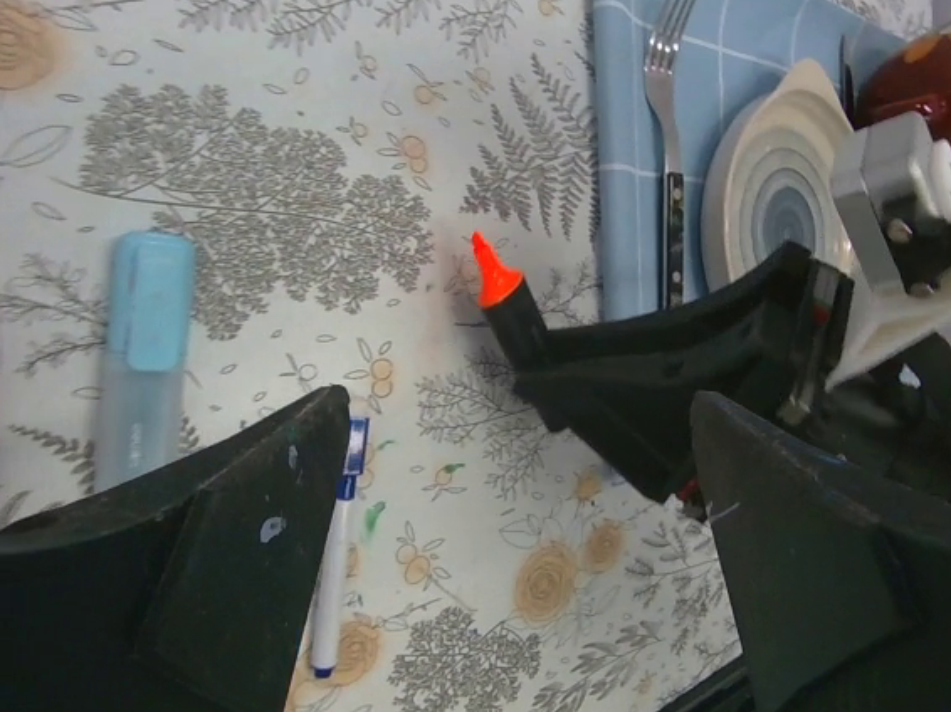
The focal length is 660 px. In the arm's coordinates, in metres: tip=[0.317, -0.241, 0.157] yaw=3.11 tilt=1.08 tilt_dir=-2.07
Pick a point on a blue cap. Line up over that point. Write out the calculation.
Blue cap: pixel (152, 298)
Going straight down, the gripper lands at: (295, 377)
Error right in the image ≈ -0.053 m
Error up in the image ≈ 0.027 m
Image right, in the arm's axes = (cos(yaw), sin(yaw)) = (cos(3.11), sin(3.11)) = (-1.000, 0.032)
Image up, in the arm's axes = (-sin(yaw), cos(yaw)) = (-0.032, -1.000)
Move = error right × image right + error up × image up = -0.053 × (-1.000, 0.032) + 0.027 × (-0.032, -1.000) = (0.052, -0.029) m
Goal = tip + move = (0.317, -0.241) + (0.052, -0.029) = (0.369, -0.270) m
Distance to move = √(0.052² + (-0.029)²) = 0.060 m
Lined up already (within 0.02 m)? 0.060 ≥ 0.02, so no
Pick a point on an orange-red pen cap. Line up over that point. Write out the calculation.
Orange-red pen cap: pixel (501, 281)
Going straight down, the gripper lands at: (295, 377)
Error right in the image ≈ 0.068 m
Error up in the image ≈ 0.039 m
Image right, in the arm's axes = (cos(yaw), sin(yaw)) = (cos(3.11), sin(3.11)) = (-1.000, 0.032)
Image up, in the arm's axes = (-sin(yaw), cos(yaw)) = (-0.032, -1.000)
Move = error right × image right + error up × image up = 0.068 × (-1.000, 0.032) + 0.039 × (-0.032, -1.000) = (-0.069, -0.037) m
Goal = tip + move = (0.317, -0.241) + (-0.069, -0.037) = (0.248, -0.278) m
Distance to move = √((-0.069)² + (-0.037)²) = 0.078 m
Lined up already (within 0.02 m)? 0.078 ≥ 0.02, so no
